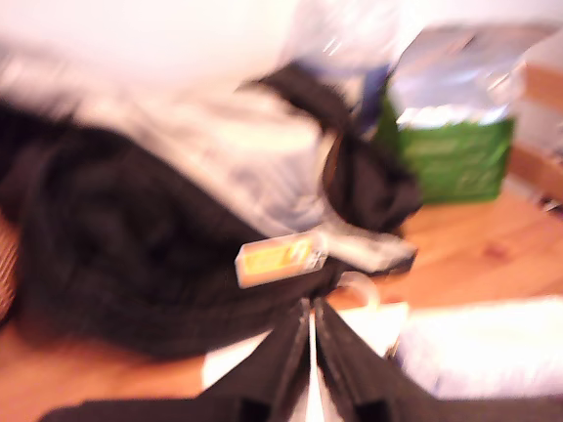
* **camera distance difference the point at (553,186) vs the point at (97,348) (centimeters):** 31.1
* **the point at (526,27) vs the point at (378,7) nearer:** point at (526,27)
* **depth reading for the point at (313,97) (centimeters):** 58.8
